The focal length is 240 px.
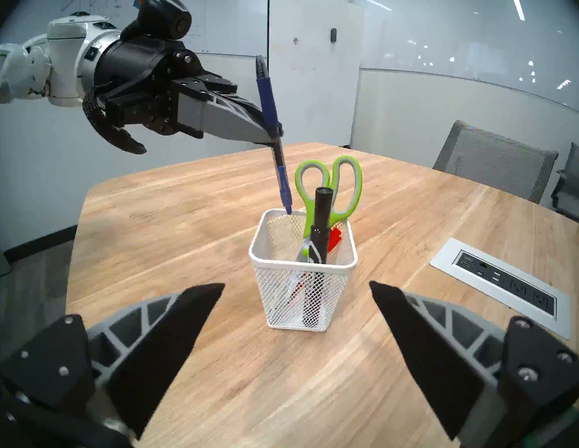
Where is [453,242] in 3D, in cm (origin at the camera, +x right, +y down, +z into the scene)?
(31.0, 3.6, 42.6)

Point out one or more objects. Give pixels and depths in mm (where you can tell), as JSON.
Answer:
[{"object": "blue pen", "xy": [270, 100], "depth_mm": 178}, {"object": "green-handled scissors", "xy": [345, 189]}, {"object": "black marker", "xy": [321, 224], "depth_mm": 206}, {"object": "white mesh pen holder", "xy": [302, 292]}]

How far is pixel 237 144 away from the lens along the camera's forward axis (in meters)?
2.187

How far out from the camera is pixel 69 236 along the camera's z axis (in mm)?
1593

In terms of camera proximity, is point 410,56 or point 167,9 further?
point 410,56

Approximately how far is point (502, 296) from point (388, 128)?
106.34 inches

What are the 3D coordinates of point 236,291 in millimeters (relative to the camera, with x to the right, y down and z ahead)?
(-71, 89, 316)

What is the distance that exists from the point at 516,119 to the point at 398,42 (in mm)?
1377

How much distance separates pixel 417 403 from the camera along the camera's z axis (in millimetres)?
195

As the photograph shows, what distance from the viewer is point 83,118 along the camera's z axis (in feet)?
4.485

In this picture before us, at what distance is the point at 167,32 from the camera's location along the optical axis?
163 millimetres

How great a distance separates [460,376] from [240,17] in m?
2.428

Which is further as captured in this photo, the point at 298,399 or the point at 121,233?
the point at 121,233

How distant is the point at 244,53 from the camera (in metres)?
1.885

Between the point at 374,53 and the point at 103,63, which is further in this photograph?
the point at 374,53

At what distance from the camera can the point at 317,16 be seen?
1.890m

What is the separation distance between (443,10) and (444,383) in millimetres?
2958

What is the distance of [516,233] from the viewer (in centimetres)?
45.9
